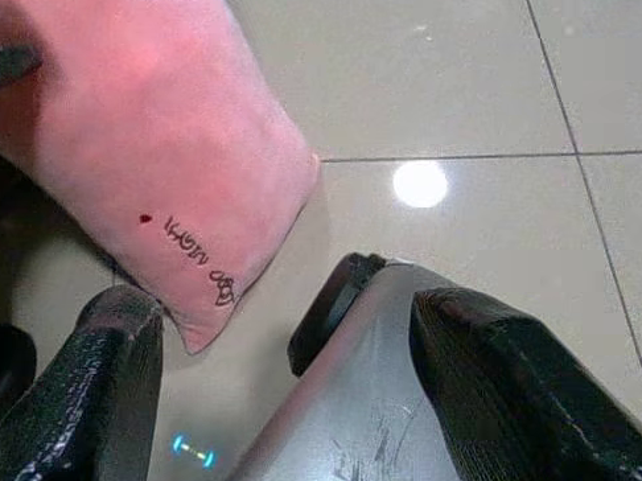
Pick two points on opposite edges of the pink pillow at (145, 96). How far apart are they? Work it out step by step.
Real size: about 21.3 cm
Edges: (53, 195), (227, 9)
Size in the image = sqrt((227 - 53)^2 + (195 - 9)^2) = 255 px
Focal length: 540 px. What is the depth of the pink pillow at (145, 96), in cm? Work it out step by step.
Depth = focal length * real size / size in the image = 540 * 21.3 / 255 = 45.1 cm
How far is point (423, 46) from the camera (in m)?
0.687
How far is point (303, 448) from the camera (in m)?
0.147
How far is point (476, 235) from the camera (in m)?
0.599
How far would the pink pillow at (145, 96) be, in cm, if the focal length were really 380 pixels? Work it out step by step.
Depth = focal length * real size / size in the image = 380 * 21.3 / 255 = 31.7 cm
